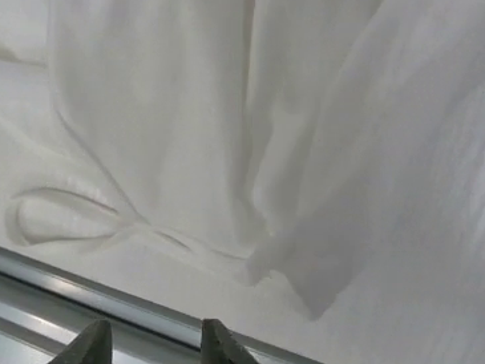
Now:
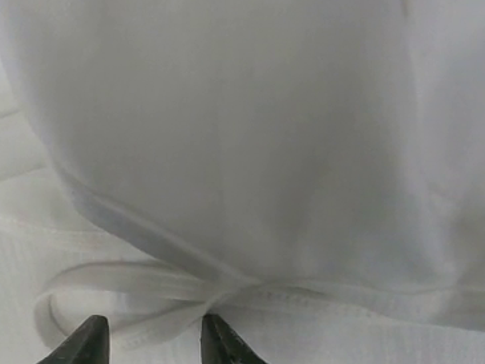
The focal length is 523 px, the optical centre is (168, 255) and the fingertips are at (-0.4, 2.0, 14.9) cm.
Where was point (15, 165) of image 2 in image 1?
[32, 98]
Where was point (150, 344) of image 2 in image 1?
[81, 255]
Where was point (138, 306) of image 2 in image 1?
[81, 227]
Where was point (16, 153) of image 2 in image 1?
[36, 91]
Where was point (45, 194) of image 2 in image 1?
[42, 122]
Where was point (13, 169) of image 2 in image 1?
[30, 99]
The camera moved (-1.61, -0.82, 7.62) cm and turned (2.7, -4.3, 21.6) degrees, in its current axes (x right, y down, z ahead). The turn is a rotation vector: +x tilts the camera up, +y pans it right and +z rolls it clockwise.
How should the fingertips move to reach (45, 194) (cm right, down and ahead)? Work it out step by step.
Same point in image 1: (42, 122)
Lens distortion: small
With the camera's turn undone = (42, 122) rotated by (-2.7, 4.3, -21.6) degrees = (49, 196)
Disparity in x = 49 - 45 = 4 px, too small to triangulate
Estimated depth ≈ 14.9 cm
Right of the camera = (x - centre x) * depth / focal length = (45 - 168) * 14.9 / 523 = -3.5 cm
Down from the camera = (y - centre y) * depth / focal length = (194 - 255) * 14.9 / 523 = -1.7 cm
From the fingertips = (right, down, depth) - fingertips = (-3.5, -1.7, 14.9) - (-0.4, 2.0, 14.9) = (-3.1, -3.7, 0.0) cm
Between the fingers? no
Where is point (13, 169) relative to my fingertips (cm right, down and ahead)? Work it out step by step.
Same point in image 1: (30, 99)
Lens distortion: small, but there's too little parallax to triangulate reliably
Estimated depth ≈ 13.6 cm
Right of the camera = (x - centre x) * depth / focal length = (13 - 168) * 13.6 / 523 = -4.0 cm
Down from the camera = (y - centre y) * depth / focal length = (169 - 255) * 13.6 / 523 = -2.2 cm
From the fingertips = (right, down, depth) - fingertips = (-4.0, -2.2, 13.6) - (-0.4, 2.0, 14.9) = (-3.6, -4.2, -1.3) cm
Between the fingers? no
